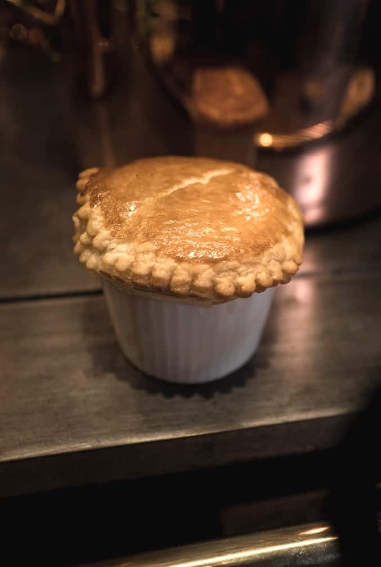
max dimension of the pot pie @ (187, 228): 11.9 centimeters.
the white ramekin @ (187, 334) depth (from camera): 31.3 centimeters.
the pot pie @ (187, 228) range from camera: 29.5 centimeters.
